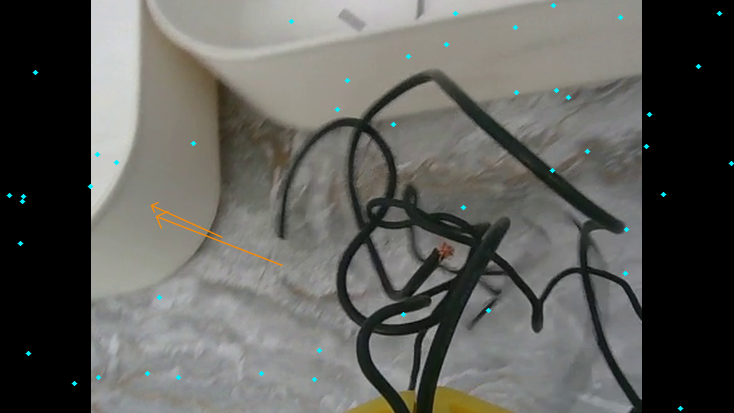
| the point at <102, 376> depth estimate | 0.236 m |
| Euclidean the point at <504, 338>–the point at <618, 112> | 0.118 m |
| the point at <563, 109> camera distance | 0.225 m |
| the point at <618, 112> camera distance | 0.218 m |
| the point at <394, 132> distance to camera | 0.243 m |
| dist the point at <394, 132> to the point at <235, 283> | 0.105 m |
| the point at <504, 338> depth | 0.197 m |
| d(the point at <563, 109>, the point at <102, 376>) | 0.250 m |
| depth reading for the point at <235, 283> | 0.235 m |
